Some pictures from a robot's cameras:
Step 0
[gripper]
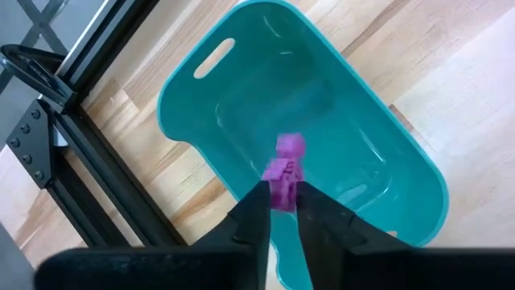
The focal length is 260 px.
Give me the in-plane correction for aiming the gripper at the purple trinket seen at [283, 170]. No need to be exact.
Jog 0 millimeters to the left and 10 millimeters up.
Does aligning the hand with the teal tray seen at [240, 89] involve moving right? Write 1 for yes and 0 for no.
0
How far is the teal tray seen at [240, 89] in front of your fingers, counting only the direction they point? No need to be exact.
Roughly 104 millimeters.
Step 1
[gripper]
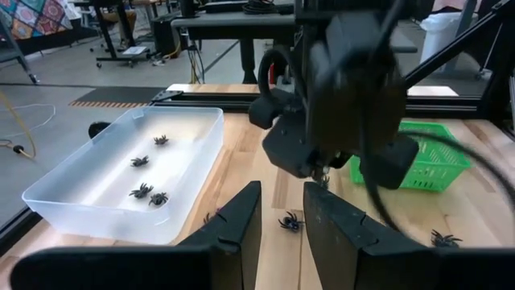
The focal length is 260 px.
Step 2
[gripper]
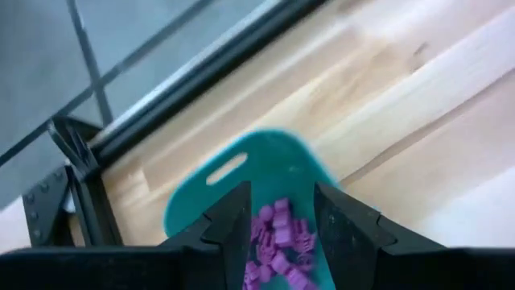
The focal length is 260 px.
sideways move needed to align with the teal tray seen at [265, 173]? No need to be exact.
6 millimeters to the left, roughly.
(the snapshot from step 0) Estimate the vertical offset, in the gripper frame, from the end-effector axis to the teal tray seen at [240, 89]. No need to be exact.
Shift 29 millimeters up to line up.
